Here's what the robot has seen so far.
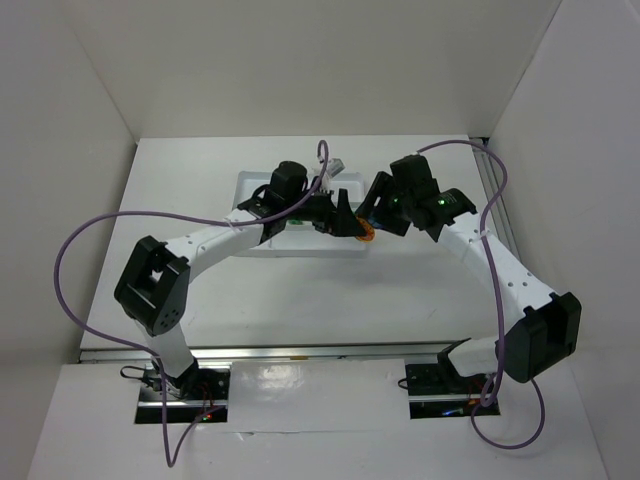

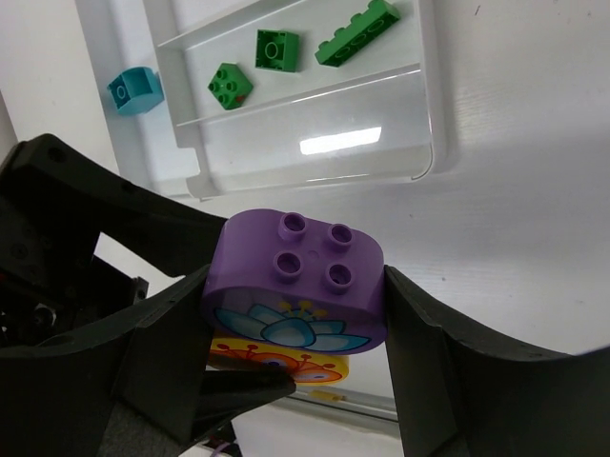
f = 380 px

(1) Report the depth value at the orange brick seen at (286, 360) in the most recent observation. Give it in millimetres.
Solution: around 146 millimeters
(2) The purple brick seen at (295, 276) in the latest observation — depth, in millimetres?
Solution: around 109 millimeters
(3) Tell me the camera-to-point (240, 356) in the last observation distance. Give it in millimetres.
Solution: around 146 millimeters
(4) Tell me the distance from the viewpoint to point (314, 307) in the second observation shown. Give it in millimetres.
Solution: around 113 millimeters
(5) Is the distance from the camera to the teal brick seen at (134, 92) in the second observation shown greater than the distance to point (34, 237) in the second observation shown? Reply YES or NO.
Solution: YES
